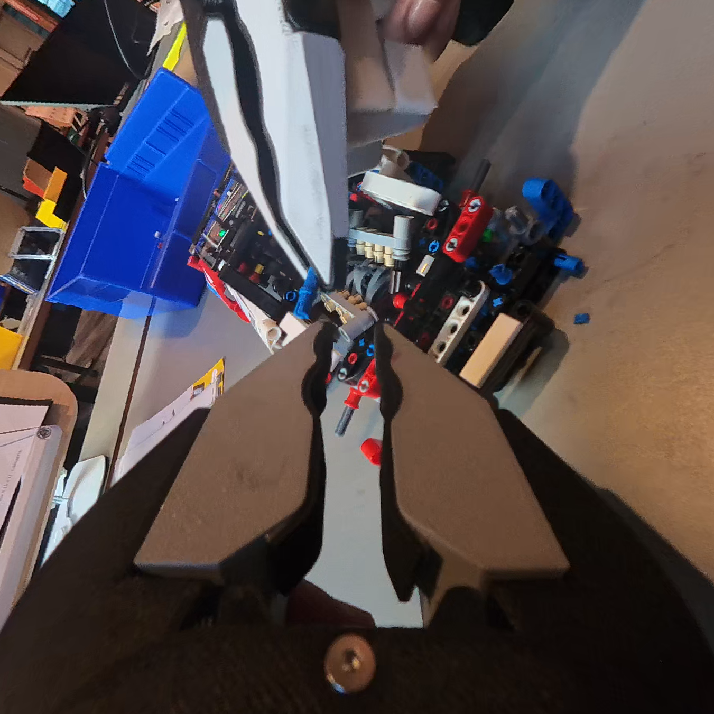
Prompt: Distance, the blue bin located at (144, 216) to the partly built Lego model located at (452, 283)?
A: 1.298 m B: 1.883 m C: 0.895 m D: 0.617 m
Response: D

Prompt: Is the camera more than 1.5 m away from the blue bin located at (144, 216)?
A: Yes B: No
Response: B

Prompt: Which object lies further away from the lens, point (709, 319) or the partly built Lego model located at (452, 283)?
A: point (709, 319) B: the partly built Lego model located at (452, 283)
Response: B

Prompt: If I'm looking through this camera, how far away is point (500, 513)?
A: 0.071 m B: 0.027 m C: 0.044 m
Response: A

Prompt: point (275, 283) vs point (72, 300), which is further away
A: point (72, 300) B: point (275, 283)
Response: A

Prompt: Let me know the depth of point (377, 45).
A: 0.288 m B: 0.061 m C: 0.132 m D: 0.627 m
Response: C

